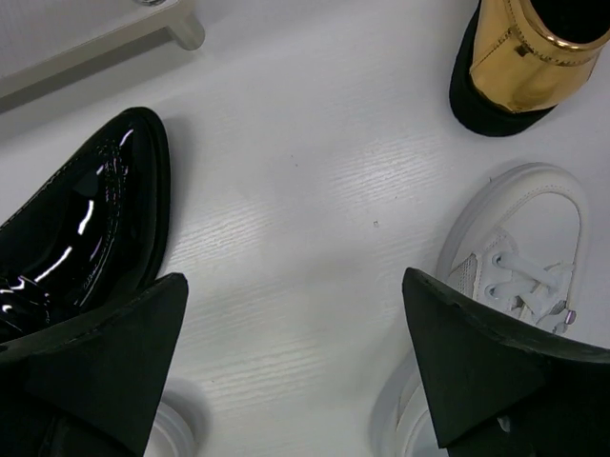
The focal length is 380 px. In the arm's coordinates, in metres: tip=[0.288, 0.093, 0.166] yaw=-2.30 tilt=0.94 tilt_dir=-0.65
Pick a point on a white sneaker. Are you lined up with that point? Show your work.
White sneaker: at (513, 254)
Spot straight below the gripper: (321, 267)
Offset right in the image ≈ 0.120 m
Offset up in the image ≈ 0.008 m
Image right, in the arm's axes = (cos(yaw), sin(yaw)) = (cos(-2.30), sin(-2.30)) = (-0.666, -0.746)
Image up, in the arm's axes = (-sin(yaw), cos(yaw)) = (0.746, -0.666)
Move = offset right × image right + offset up × image up = 0.120 × (-0.666, -0.746) + 0.008 × (0.746, -0.666) = (-0.074, -0.095) m
Target = tip + move = (0.288, 0.093) + (-0.074, -0.095) = (0.214, -0.002) m
Distance to move = √((-0.074)² + (-0.095)²) = 0.120 m
Lined up (within 0.02 m)? 0.120 ≥ 0.02, so no
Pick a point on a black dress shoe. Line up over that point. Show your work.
Black dress shoe: at (83, 243)
Spot straight below the gripper: (321, 267)
Offset right in the image ≈ -0.156 m
Offset up in the image ≈ 0.020 m
Image right, in the arm's axes = (cos(yaw), sin(yaw)) = (cos(-2.30), sin(-2.30)) = (-0.666, -0.746)
Image up, in the arm's axes = (-sin(yaw), cos(yaw)) = (0.746, -0.666)
Move = offset right × image right + offset up × image up = -0.156 × (-0.666, -0.746) + 0.020 × (0.746, -0.666) = (0.119, 0.103) m
Target = tip + move = (0.288, 0.093) + (0.119, 0.103) = (0.407, 0.196) m
Distance to move = √(0.119² + 0.103²) = 0.157 m
Lined up to begin with (within 0.02 m)? 0.157 ≥ 0.02, so no
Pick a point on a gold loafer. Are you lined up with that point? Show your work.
Gold loafer: at (528, 52)
Spot straight below the gripper: (321, 267)
Offset right in the image ≈ 0.116 m
Offset up in the image ≈ 0.112 m
Image right, in the arm's axes = (cos(yaw), sin(yaw)) = (cos(-2.30), sin(-2.30)) = (-0.666, -0.746)
Image up, in the arm's axes = (-sin(yaw), cos(yaw)) = (0.746, -0.666)
Move = offset right × image right + offset up × image up = 0.116 × (-0.666, -0.746) + 0.112 × (0.746, -0.666) = (0.006, -0.161) m
Target = tip + move = (0.288, 0.093) + (0.006, -0.161) = (0.294, -0.068) m
Distance to move = √(0.006² + (-0.161)²) = 0.161 m
Lined up (within 0.02 m)? 0.161 ≥ 0.02, so no
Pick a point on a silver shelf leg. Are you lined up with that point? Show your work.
Silver shelf leg: at (187, 32)
Spot straight below the gripper: (321, 267)
Offset right in the image ≈ -0.098 m
Offset up in the image ≈ 0.180 m
Image right, in the arm's axes = (cos(yaw), sin(yaw)) = (cos(-2.30), sin(-2.30)) = (-0.666, -0.746)
Image up, in the arm's axes = (-sin(yaw), cos(yaw)) = (0.746, -0.666)
Move = offset right × image right + offset up × image up = -0.098 × (-0.666, -0.746) + 0.180 × (0.746, -0.666) = (0.200, -0.047) m
Target = tip + move = (0.288, 0.093) + (0.200, -0.047) = (0.488, 0.046) m
Distance to move = √(0.200² + (-0.047)²) = 0.205 m
Lined up (within 0.02 m)? 0.205 ≥ 0.02, so no
